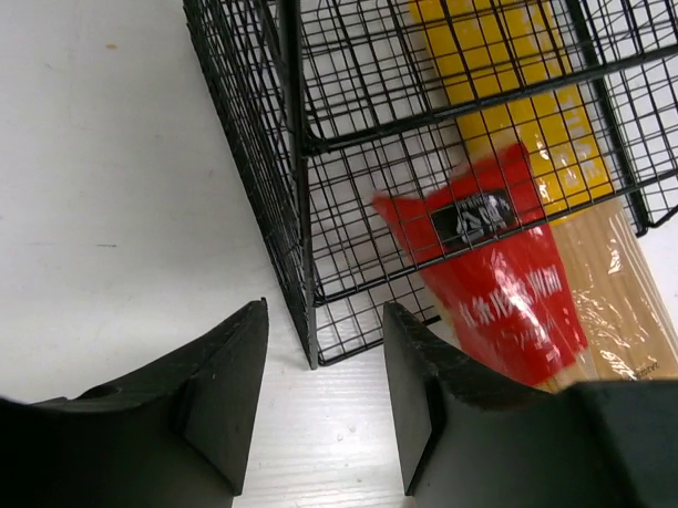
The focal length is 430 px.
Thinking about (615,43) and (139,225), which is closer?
(139,225)

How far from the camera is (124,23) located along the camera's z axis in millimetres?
238

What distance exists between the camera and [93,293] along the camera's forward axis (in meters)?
0.23

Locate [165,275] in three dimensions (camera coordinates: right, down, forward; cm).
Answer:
(-9.4, 1.1, 23.5)

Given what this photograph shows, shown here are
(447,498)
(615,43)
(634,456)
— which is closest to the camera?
(634,456)

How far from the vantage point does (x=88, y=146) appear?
23.0cm

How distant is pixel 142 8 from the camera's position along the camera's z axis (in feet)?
0.79

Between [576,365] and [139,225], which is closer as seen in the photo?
[576,365]

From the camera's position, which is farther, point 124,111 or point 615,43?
point 615,43

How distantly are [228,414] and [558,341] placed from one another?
0.14 metres

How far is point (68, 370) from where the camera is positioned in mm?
221

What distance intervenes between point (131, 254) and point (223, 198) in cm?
5.7

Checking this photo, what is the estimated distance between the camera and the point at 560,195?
0.666 ft

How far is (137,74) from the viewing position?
23.8cm

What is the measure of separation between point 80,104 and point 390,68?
0.583 ft

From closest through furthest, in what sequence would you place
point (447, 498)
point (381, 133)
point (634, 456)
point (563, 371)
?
point (634, 456) < point (447, 498) < point (381, 133) < point (563, 371)

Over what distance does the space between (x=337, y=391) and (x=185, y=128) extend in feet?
0.56

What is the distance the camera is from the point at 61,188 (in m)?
0.23

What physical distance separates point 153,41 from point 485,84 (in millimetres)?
190

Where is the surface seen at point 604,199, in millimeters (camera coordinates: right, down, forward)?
(122, -25, 197)

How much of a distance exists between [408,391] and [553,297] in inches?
5.05

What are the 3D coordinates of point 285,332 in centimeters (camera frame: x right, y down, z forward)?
(-3.1, 4.5, 24.6)

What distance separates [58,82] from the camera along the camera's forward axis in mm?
229
